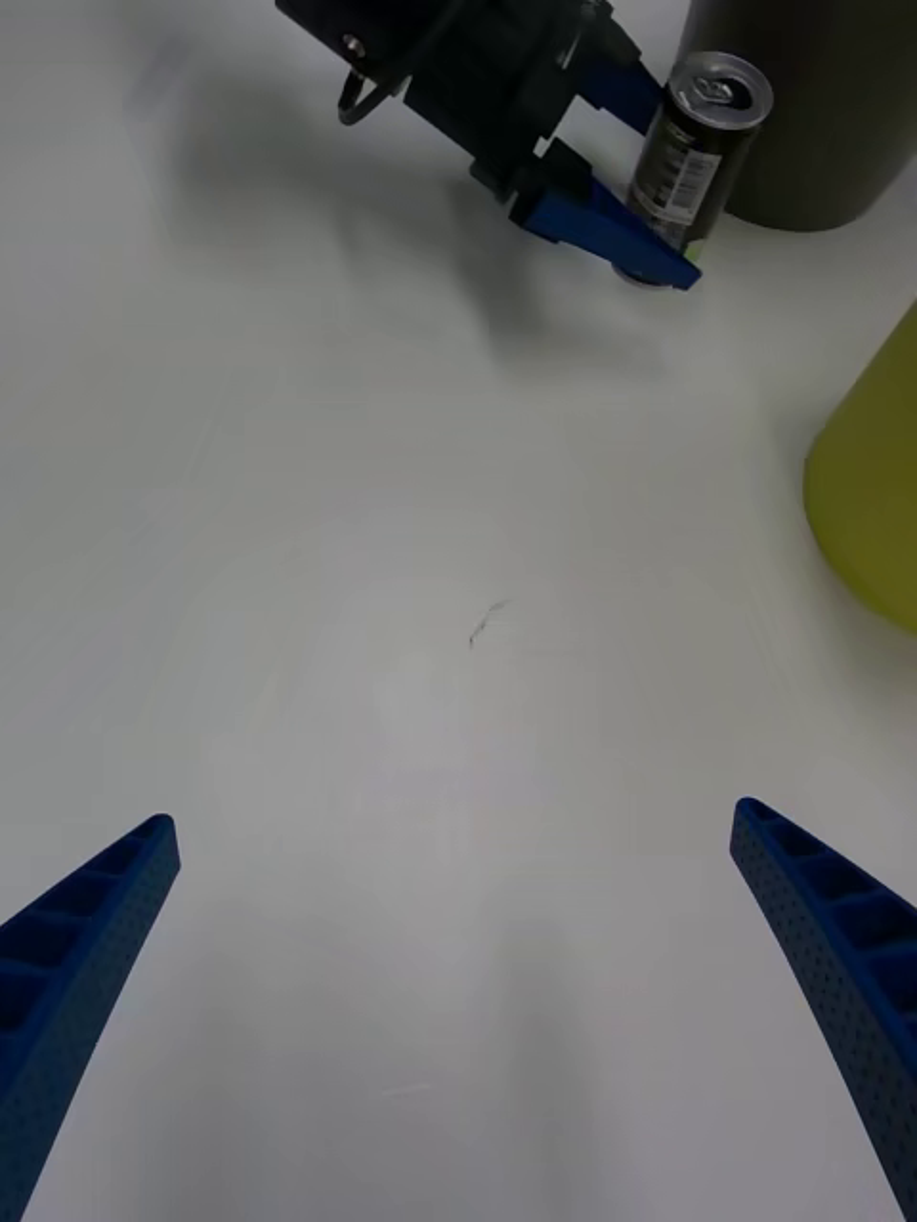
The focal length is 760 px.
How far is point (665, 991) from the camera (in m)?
0.29
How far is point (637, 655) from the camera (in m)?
0.34
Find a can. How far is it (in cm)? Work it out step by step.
Pixel: (700, 134)
Endpoints: (652, 127), (740, 169)
Apparent size = √((740 − 652)² + (169 − 127)²) = 98 px
Actual size ≈ 4.8 cm
Distance = focal length × actual size / apparent size = 760 × 4.8 / 98 = 37.2 cm
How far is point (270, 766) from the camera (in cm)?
30.2
